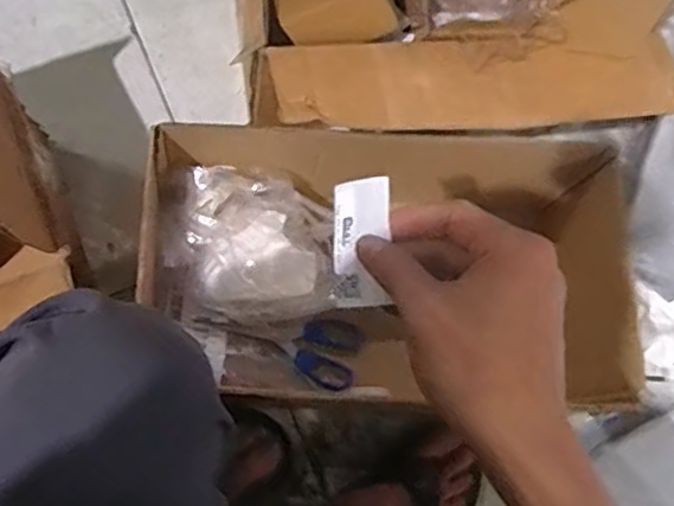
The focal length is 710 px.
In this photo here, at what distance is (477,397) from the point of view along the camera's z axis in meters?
0.291

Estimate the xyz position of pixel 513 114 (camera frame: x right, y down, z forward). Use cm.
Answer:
(15.2, -12.1, 64.1)

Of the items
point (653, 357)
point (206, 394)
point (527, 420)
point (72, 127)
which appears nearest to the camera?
point (206, 394)

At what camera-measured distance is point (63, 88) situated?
0.761m

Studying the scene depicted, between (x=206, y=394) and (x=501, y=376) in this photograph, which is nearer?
(x=206, y=394)

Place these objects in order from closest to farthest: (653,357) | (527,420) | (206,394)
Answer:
1. (206,394)
2. (527,420)
3. (653,357)

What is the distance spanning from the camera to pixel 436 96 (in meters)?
0.637

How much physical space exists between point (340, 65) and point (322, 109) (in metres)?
0.064

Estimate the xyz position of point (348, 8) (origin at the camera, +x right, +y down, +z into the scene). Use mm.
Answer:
(9, -214, 624)

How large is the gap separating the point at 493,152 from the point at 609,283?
15.2cm

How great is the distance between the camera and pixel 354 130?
0.608 metres

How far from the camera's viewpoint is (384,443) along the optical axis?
2.316 feet

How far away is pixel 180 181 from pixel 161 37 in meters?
0.252

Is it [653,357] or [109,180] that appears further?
[109,180]

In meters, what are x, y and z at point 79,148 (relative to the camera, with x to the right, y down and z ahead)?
(-0.278, -0.113, 0.739)

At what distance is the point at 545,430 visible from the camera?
0.282m

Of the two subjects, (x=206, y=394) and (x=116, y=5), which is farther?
(x=116, y=5)

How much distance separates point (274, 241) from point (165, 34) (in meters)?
0.324

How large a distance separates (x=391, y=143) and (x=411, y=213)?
28.7cm

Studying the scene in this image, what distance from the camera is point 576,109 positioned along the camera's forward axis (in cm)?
65.1

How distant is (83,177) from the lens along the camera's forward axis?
0.743m

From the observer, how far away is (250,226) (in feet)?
2.153
